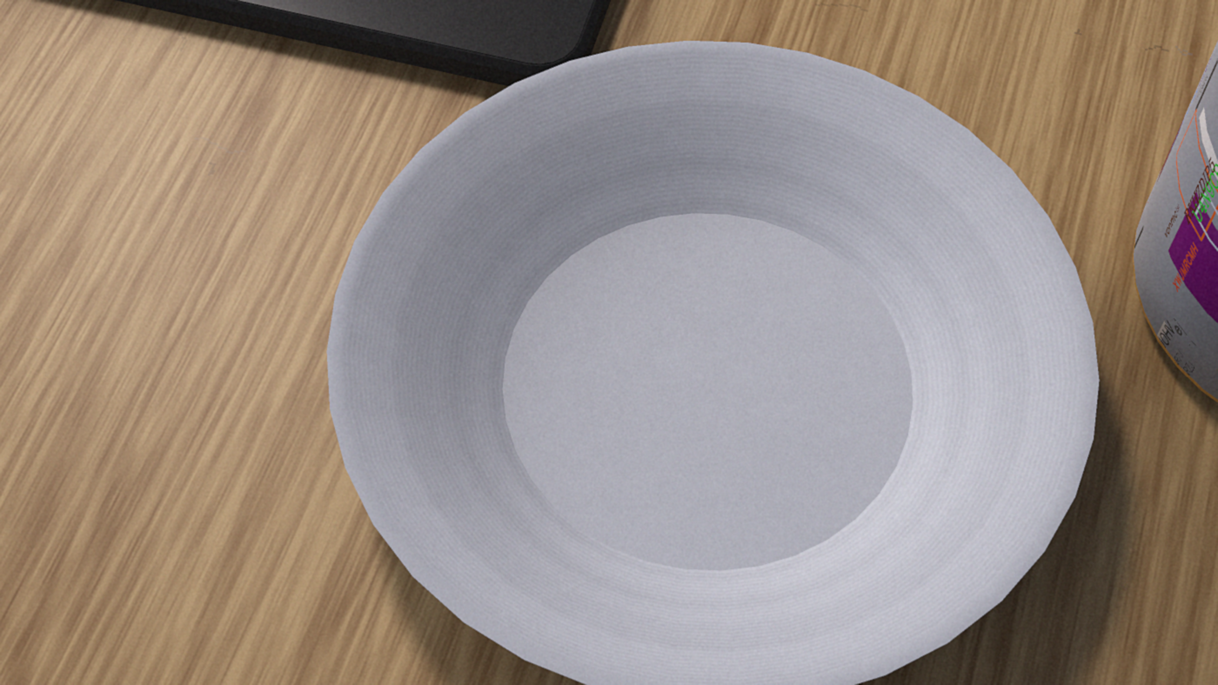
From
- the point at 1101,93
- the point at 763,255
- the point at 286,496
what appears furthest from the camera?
the point at 1101,93

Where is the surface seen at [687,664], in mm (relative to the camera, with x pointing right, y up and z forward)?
(13, -54, 296)

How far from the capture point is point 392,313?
1.092 feet

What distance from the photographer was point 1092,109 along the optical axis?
0.377 metres

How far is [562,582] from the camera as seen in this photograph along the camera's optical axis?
1.016 ft

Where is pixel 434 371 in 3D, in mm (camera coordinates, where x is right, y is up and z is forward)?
(-33, -5, 332)

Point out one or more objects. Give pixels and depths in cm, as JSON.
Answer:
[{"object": "plate", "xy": [712, 370], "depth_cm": 34.0}]

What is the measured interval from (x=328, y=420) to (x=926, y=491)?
11.3 cm

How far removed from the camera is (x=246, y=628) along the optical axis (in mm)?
318

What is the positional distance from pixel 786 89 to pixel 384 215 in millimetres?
85

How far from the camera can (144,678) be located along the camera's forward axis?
12.34 inches

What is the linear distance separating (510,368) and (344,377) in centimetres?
3.5

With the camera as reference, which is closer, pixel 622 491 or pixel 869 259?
pixel 622 491

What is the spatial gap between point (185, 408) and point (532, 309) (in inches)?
2.72

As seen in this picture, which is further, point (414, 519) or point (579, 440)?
point (579, 440)

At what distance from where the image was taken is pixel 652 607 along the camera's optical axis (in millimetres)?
309

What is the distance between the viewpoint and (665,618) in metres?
0.306

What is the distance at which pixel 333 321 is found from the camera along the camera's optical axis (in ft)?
1.072
